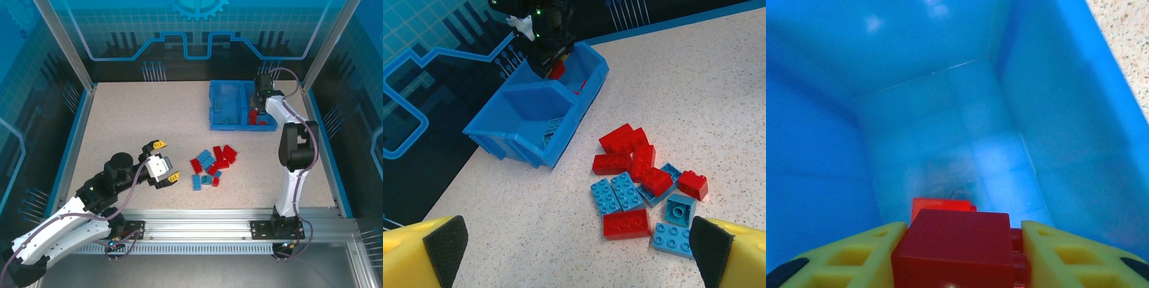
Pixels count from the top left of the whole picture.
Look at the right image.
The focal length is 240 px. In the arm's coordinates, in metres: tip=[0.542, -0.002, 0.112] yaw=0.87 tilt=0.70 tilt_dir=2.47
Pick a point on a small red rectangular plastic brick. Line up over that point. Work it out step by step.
Small red rectangular plastic brick: pixel (952, 248)
Where the gripper would land: (961, 233)
Offset right in the picture ≈ -0.002 m
Offset up in the picture ≈ -0.002 m
Picture right, in the arm's axes = (cos(yaw), sin(yaw)) = (cos(0.87), sin(0.87)) = (0.645, 0.764)
Picture up, in the arm's axes = (-sin(yaw), cos(yaw)) = (-0.764, 0.645)
Move = offset right × picture right + offset up × picture up = -0.002 × (0.645, 0.764) + (-0.002) × (-0.764, 0.645) = (0.000, -0.003) m
Target = tip + move = (0.542, -0.002) + (0.000, -0.003) = (0.542, -0.005) m
Distance to move = √(0.000² + (-0.003)²) = 0.003 m
Lined up before the move (within 0.02 m)? 0.003 < 0.02, so yes
